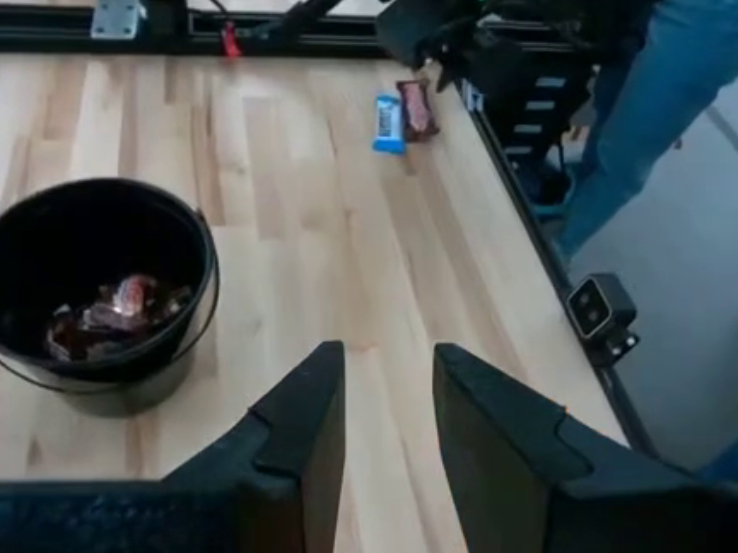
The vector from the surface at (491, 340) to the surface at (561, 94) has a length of 20.0 inches.
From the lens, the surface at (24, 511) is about 1.3 inches away.
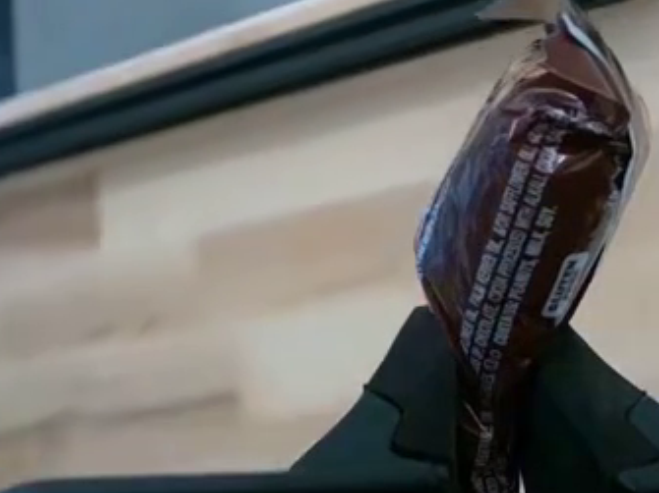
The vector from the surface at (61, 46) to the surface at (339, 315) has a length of 59.3 inches.
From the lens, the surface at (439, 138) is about 10.2 inches away.
